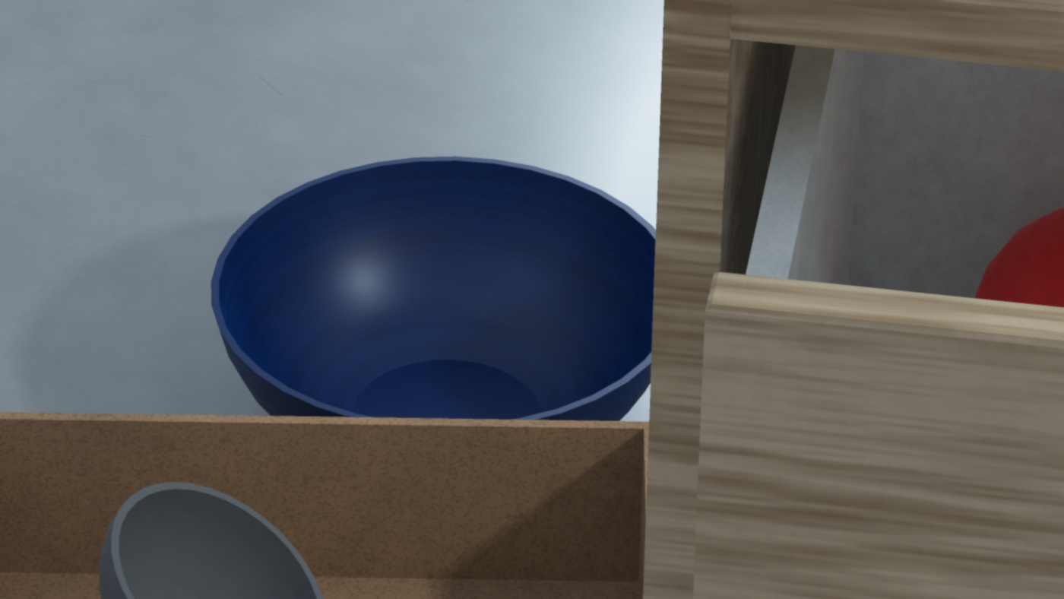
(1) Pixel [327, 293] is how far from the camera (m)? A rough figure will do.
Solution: Approximately 1.9 m
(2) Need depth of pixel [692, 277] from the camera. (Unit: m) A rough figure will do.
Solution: Approximately 1.0 m
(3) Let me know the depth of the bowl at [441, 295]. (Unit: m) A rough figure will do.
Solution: Approximately 1.9 m
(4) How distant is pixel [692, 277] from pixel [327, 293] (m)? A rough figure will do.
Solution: Approximately 1.0 m
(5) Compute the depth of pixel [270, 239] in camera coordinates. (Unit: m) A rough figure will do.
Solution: Approximately 1.9 m
